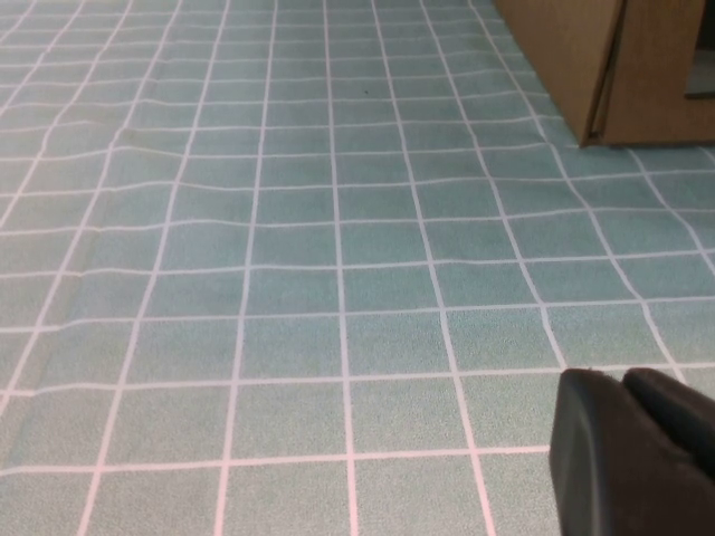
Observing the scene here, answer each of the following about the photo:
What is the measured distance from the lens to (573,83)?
46.8 centimetres

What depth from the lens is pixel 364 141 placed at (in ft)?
1.54

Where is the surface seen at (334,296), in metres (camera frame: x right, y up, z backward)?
(-0.009, -0.011, -0.345)

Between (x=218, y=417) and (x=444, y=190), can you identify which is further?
(x=444, y=190)

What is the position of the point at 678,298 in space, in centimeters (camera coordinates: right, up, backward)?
(16.2, -1.2, -34.1)

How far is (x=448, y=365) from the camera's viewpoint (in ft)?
1.01

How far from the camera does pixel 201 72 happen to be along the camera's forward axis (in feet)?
1.84

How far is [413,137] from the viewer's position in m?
0.47

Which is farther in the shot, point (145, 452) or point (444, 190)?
point (444, 190)

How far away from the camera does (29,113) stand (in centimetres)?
50.7

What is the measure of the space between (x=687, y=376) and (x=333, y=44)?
16.68 inches

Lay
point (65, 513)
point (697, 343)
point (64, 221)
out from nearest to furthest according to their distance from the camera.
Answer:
point (65, 513), point (697, 343), point (64, 221)

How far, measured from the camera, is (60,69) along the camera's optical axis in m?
0.56

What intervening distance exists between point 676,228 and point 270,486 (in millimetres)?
269

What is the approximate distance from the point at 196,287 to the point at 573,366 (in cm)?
18.9

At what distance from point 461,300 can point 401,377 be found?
2.39 inches

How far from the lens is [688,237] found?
14.92 inches

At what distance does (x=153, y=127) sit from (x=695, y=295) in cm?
36.3

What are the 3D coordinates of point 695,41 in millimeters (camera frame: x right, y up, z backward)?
(202, 137, -404)

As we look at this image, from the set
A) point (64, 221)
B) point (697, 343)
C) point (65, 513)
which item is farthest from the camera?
point (64, 221)

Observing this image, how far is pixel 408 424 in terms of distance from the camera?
0.929ft

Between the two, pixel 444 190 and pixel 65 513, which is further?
pixel 444 190

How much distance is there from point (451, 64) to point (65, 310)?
372 mm
